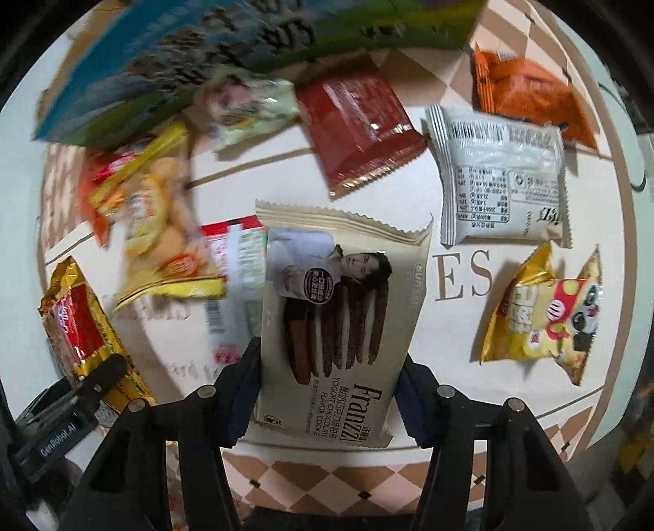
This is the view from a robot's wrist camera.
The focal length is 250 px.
true distance point (404, 284) to point (254, 72) (cm) = 14.1
true distance point (456, 315) to point (173, 176) (cm) = 18.6
true distance point (291, 226) to point (111, 290) (cm) = 19.5
far object point (291, 226) vs point (366, 197) = point (366, 197)
less depth (point (254, 72) vs point (111, 290)) = point (254, 72)
